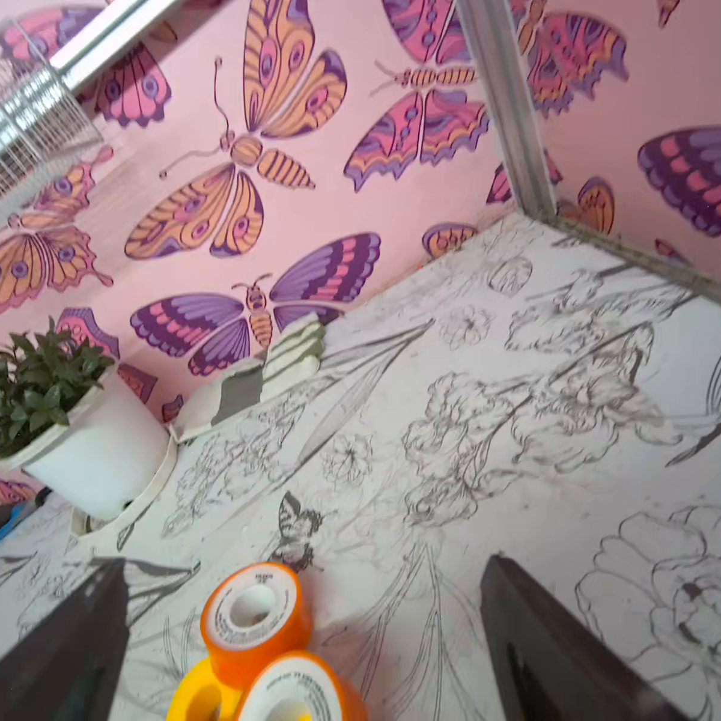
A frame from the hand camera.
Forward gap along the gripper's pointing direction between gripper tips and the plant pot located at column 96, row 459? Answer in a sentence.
The forward distance from the fingertips along the gripper's axis to the plant pot located at column 96, row 459 is 30.4 cm.
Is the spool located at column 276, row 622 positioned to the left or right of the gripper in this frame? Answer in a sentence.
With respect to the fingers, the spool located at column 276, row 622 is located on the left.
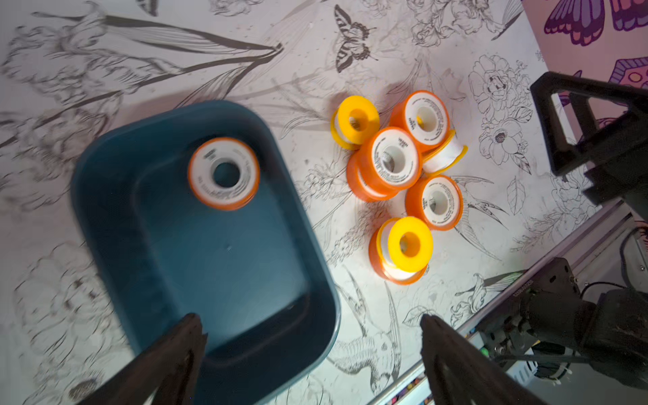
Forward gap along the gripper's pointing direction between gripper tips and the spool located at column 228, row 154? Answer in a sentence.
The forward distance from the fingertips along the gripper's axis to the spool located at column 228, row 154 is 17.0 cm.
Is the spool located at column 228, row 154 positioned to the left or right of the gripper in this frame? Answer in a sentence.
With respect to the fingers, the spool located at column 228, row 154 is located on the left.
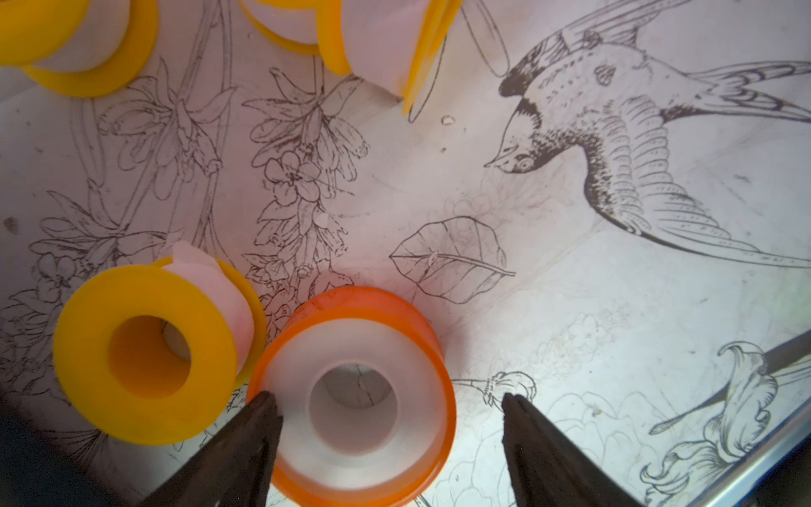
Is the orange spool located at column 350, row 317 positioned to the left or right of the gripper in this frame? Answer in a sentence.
With respect to the fingers, the orange spool located at column 350, row 317 is located on the left.
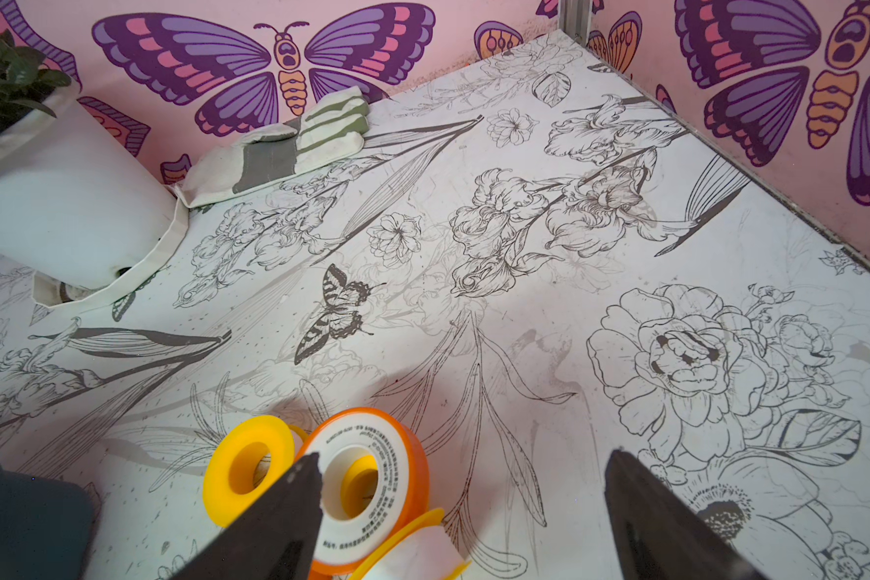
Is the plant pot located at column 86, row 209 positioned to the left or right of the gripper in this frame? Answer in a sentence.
With respect to the fingers, the plant pot located at column 86, row 209 is located on the left.
